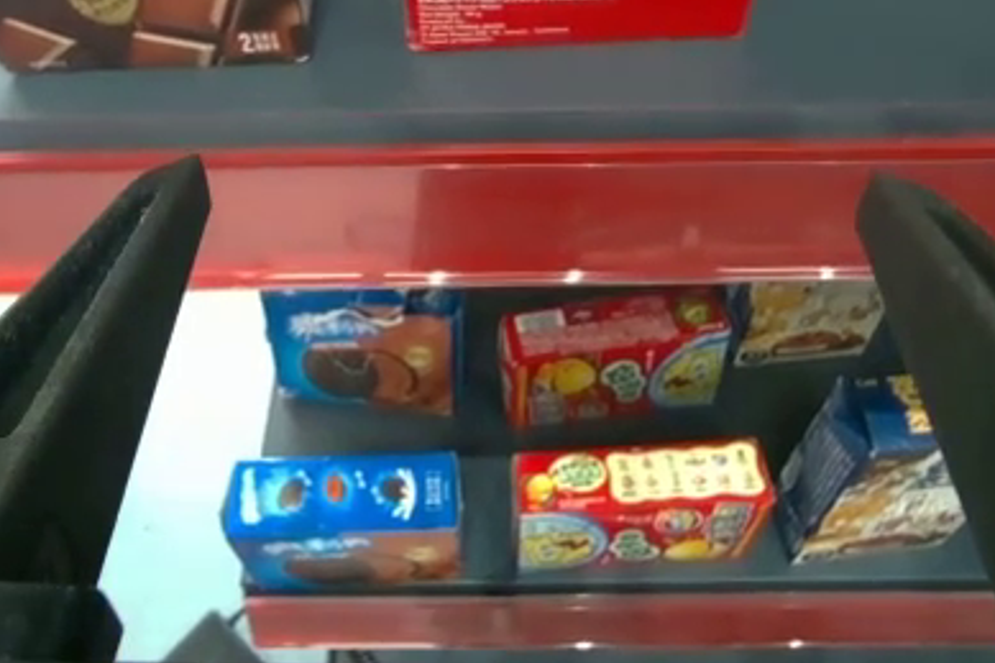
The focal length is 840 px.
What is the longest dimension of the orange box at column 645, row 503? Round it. 0.14 metres
